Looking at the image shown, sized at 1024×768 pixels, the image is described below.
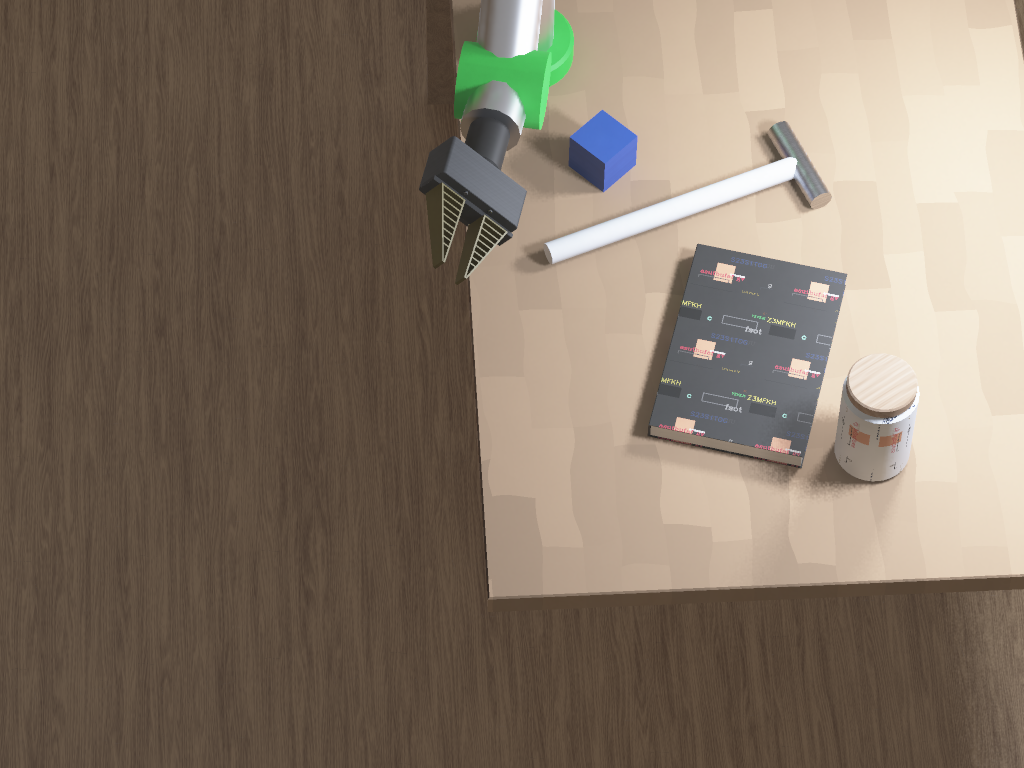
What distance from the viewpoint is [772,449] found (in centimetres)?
439.6

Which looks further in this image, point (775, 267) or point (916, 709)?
point (916, 709)

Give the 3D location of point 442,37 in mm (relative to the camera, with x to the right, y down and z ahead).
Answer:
(-94, -469, 5550)

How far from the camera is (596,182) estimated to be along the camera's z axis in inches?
181.48

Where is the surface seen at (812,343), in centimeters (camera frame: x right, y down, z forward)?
(32.8, -4.4, 447.3)

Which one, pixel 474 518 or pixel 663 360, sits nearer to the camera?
pixel 663 360

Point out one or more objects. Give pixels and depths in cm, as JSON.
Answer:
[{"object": "book", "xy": [748, 355], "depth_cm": 446.3}, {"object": "hammer", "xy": [704, 198], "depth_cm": 458.0}]

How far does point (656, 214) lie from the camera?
14.982 ft

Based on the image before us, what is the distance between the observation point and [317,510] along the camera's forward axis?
5.300m

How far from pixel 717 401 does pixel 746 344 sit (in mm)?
82

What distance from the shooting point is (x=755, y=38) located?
15.546 ft

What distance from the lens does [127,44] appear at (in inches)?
225.36

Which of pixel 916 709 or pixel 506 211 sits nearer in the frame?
pixel 506 211

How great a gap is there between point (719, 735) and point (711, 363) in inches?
31.91

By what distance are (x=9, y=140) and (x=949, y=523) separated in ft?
5.817

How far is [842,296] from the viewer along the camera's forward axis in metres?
4.535

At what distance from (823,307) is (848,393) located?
0.215m

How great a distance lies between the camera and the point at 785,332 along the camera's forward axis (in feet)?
14.701
